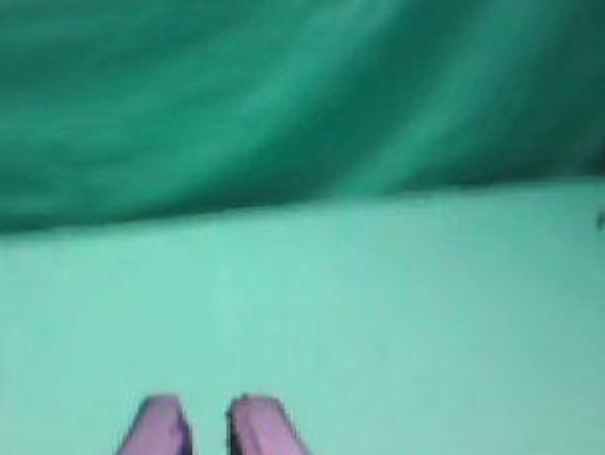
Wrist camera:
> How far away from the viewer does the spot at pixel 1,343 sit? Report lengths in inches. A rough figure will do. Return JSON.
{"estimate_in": 24}
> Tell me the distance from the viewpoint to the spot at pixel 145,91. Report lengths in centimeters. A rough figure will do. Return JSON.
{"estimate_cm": 71}
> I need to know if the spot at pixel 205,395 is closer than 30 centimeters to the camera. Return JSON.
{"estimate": false}
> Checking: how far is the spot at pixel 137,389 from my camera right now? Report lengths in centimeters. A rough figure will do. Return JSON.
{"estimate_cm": 56}
